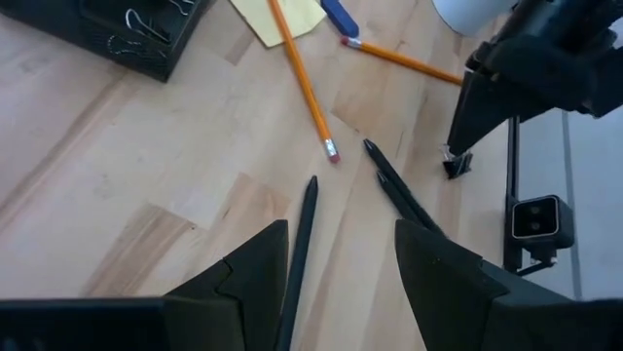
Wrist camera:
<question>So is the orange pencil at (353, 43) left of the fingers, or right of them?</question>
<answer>right</answer>
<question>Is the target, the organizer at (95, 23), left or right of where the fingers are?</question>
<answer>left</answer>
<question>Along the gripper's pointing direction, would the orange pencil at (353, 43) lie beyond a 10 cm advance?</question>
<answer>yes</answer>
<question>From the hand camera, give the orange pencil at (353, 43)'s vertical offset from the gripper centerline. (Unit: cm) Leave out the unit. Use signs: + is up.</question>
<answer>+7.5</answer>
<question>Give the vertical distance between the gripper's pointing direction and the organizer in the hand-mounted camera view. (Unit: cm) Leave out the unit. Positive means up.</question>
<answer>+7.8</answer>
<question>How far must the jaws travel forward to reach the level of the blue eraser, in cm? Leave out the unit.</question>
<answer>26.2</answer>
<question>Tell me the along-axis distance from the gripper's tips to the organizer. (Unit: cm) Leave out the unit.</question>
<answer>10.7</answer>
